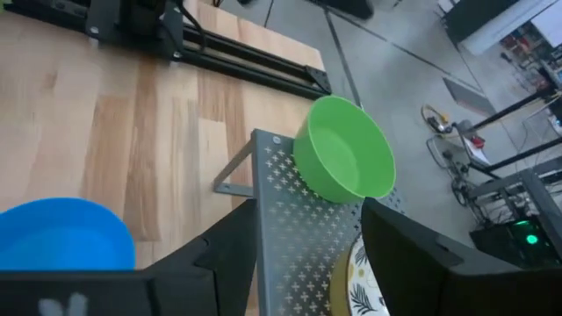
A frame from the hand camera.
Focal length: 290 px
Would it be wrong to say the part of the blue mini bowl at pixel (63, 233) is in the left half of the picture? no
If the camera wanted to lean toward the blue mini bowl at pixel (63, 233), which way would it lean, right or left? left
